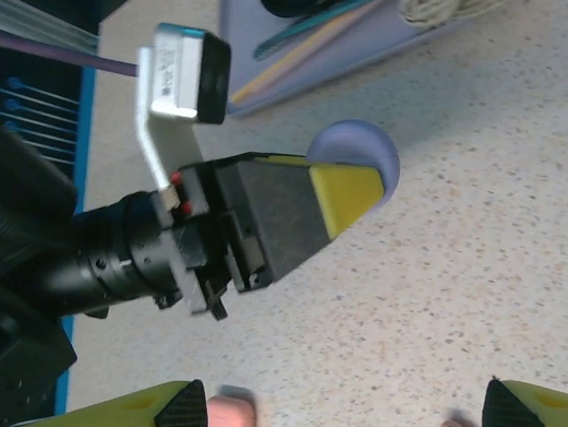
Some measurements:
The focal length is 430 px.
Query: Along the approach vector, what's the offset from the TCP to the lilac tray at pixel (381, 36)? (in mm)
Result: about 311 millimeters
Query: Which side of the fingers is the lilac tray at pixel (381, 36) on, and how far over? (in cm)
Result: 3.2 centimeters to the right
